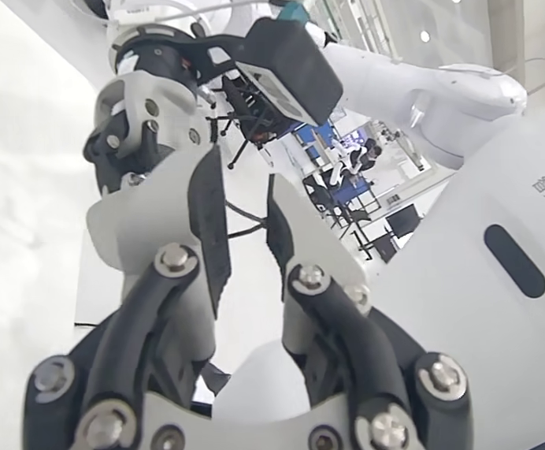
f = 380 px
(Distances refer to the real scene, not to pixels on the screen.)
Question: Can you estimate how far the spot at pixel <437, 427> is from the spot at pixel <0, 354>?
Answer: approx. 353 millimetres

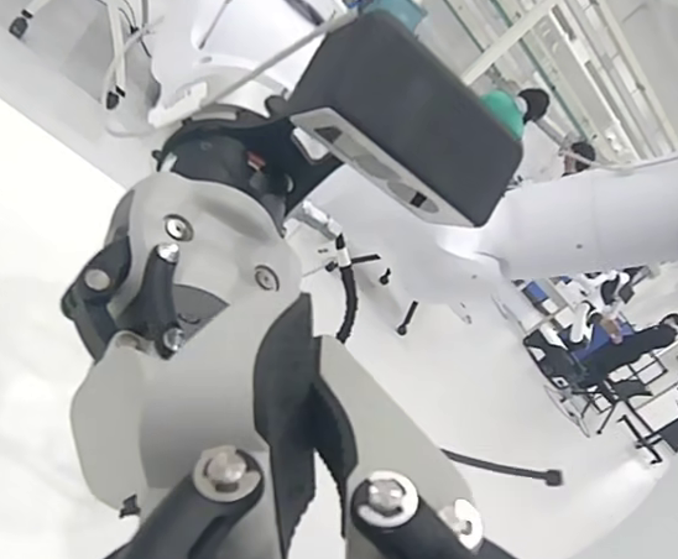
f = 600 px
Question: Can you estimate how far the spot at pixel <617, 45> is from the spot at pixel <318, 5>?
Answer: approx. 6310 millimetres

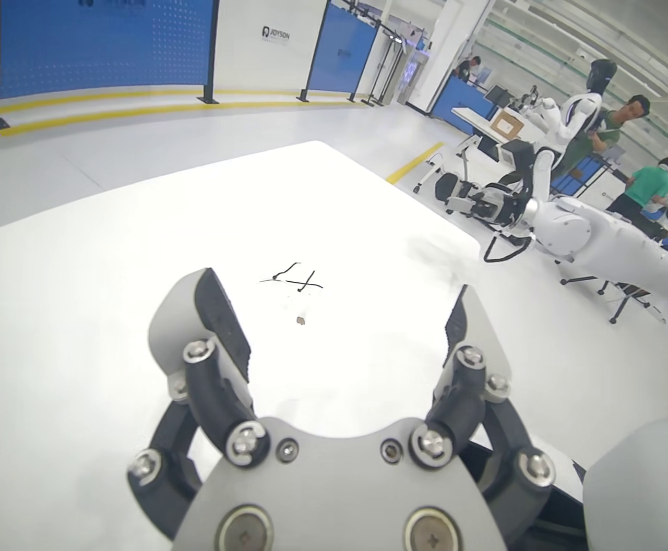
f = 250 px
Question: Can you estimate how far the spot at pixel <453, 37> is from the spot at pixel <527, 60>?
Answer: approx. 1377 millimetres

